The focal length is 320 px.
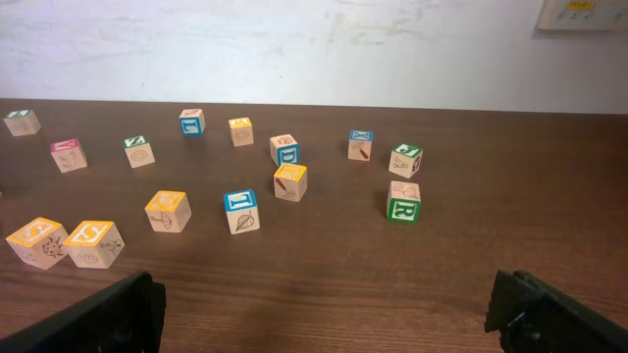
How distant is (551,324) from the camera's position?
0.217 ft

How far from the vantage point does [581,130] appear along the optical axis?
52.1cm

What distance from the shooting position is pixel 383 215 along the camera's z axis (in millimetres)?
348

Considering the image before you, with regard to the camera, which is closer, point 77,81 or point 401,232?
point 401,232

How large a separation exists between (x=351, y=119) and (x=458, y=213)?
0.27 metres

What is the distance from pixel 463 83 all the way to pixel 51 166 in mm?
659

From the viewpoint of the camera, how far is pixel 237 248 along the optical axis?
307mm

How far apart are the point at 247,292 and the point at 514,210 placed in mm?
301

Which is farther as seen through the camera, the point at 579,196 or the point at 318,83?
the point at 318,83

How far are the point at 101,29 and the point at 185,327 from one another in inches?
21.82

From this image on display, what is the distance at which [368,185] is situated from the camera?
0.39m

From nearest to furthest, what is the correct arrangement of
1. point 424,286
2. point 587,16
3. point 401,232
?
1. point 424,286
2. point 401,232
3. point 587,16

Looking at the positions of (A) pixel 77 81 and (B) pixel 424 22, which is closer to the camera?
(B) pixel 424 22

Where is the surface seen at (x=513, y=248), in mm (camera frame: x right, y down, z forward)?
(197, 71, 308)

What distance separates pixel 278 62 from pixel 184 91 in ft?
0.63

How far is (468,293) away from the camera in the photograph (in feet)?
0.87

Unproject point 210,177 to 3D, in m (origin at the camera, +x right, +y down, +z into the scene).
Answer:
(-0.128, 0.003, 0.405)

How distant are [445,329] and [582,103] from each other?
570mm

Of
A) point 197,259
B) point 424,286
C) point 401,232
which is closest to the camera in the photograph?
point 424,286

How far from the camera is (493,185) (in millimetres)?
392

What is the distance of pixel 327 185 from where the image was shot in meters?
0.39

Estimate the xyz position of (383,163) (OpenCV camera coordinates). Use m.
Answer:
(0.098, -0.017, 0.435)

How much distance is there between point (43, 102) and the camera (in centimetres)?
61.5
